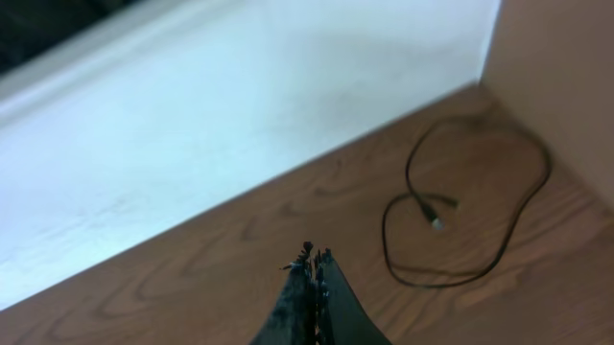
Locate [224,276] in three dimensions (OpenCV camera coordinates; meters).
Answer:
(-0.150, 0.200, 0.590)

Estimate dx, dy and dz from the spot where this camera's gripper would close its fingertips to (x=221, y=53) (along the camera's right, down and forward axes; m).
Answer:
(-0.109, -0.190, 0.313)

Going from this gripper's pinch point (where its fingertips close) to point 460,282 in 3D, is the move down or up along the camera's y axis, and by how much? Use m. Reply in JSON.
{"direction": "down", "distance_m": 0.139}

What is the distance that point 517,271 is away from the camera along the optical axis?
470 mm

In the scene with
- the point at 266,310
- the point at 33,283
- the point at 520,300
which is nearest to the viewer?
the point at 520,300

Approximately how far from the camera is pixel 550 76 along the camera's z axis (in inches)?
18.34

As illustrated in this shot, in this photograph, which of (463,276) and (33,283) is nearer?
(463,276)

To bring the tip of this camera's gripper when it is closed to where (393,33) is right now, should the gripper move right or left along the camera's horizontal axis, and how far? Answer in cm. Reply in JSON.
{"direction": "right", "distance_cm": 13.9}

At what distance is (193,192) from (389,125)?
0.423 metres

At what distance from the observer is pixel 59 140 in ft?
1.371

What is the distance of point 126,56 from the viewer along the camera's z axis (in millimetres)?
372

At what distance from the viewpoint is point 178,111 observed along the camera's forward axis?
0.453 meters

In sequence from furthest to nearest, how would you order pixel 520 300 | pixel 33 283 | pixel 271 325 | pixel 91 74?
pixel 33 283 → pixel 520 300 → pixel 91 74 → pixel 271 325

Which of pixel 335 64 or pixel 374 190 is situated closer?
pixel 335 64

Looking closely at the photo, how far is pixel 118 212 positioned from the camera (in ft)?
1.877

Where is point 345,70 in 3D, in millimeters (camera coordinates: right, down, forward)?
(68, -164, 505)

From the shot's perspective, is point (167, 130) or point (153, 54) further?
point (167, 130)

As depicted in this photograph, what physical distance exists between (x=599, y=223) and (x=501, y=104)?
0.258 m

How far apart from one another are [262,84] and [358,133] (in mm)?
259

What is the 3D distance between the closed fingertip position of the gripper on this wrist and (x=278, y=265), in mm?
499

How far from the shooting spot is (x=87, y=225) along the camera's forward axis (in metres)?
0.570

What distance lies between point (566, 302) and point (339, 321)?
1.794 feet

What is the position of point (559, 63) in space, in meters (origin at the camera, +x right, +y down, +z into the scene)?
(0.367, -0.155, 0.442)

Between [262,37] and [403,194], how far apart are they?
36.5 cm

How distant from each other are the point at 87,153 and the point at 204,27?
258mm

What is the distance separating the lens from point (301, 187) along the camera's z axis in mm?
642

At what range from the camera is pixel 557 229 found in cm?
48.4
